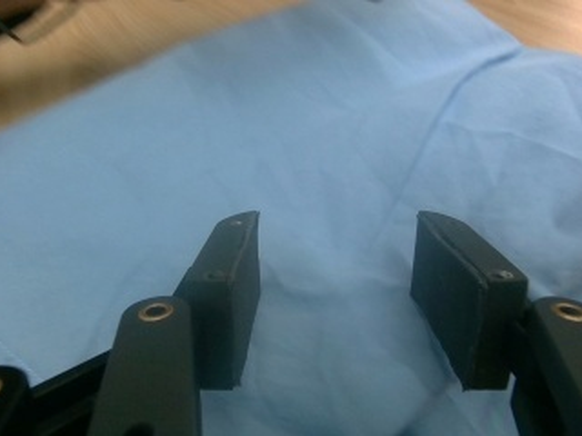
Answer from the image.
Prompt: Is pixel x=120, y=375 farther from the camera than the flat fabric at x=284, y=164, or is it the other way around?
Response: flat fabric at x=284, y=164

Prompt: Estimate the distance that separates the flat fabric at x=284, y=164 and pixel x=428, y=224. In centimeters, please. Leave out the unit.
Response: 9

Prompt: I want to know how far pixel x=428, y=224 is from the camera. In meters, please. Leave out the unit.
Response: 0.09

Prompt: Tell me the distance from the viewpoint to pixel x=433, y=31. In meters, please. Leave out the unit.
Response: 0.18

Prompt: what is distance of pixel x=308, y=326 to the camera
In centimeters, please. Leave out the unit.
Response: 11

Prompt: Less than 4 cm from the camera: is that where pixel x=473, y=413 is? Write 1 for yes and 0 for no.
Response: 0

